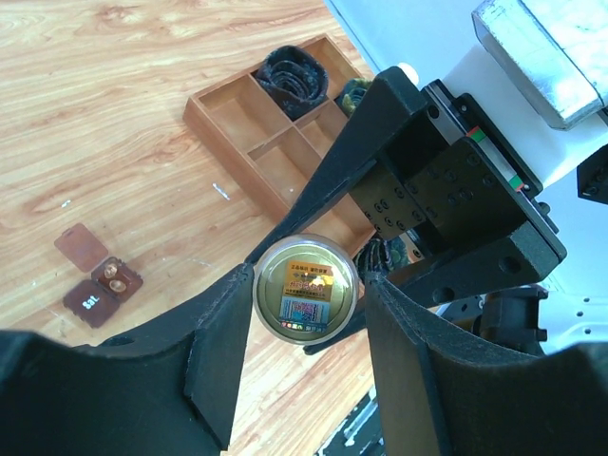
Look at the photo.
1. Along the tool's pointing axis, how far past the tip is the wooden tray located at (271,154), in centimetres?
30.6 centimetres
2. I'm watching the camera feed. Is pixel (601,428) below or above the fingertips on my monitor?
below
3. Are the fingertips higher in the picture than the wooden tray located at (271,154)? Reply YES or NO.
NO
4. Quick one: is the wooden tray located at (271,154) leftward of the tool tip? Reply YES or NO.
YES
